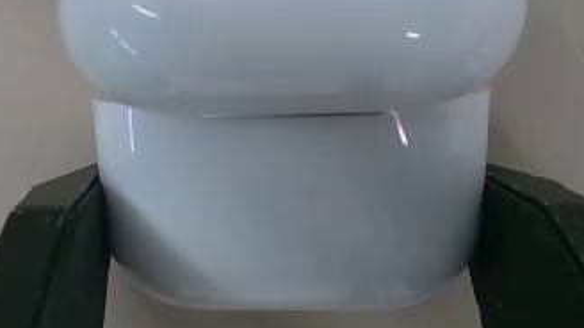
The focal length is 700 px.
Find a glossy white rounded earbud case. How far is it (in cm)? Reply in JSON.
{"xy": [291, 72], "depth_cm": 7.2}
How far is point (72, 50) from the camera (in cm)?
7.7
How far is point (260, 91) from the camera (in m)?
0.074
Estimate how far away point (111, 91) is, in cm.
7.8
